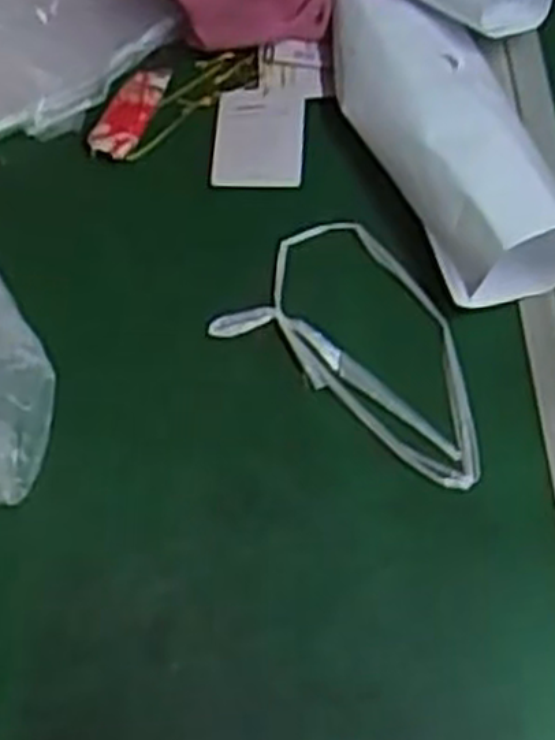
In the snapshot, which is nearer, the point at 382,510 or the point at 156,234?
the point at 382,510

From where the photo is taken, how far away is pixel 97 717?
0.455 metres

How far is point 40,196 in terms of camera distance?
0.621 m

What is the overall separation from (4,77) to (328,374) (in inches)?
10.83

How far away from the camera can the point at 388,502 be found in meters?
0.497

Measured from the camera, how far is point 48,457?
0.524 m

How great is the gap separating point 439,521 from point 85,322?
0.212 meters

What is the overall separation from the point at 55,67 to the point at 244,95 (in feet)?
0.371

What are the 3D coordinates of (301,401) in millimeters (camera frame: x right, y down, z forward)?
(12, 16, 535)

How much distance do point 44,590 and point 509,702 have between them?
0.217 metres

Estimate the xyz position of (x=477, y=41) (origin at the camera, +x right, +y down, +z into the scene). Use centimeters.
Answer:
(11.2, -18.1, 60.8)

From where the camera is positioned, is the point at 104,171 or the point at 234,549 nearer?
the point at 234,549

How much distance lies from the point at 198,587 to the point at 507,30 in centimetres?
36.2

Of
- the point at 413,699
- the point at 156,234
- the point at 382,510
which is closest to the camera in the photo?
the point at 413,699

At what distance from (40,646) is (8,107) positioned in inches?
12.74

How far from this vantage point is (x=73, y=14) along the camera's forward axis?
0.674 m

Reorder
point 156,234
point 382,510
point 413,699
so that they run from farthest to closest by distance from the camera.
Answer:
1. point 156,234
2. point 382,510
3. point 413,699

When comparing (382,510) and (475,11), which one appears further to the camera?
(475,11)

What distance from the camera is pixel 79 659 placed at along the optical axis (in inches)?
18.38

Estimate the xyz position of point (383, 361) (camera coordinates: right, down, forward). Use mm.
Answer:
(54, -4, 537)

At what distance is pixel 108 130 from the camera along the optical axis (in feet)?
2.073

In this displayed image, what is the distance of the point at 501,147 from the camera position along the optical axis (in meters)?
0.557

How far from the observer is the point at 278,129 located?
2.073ft
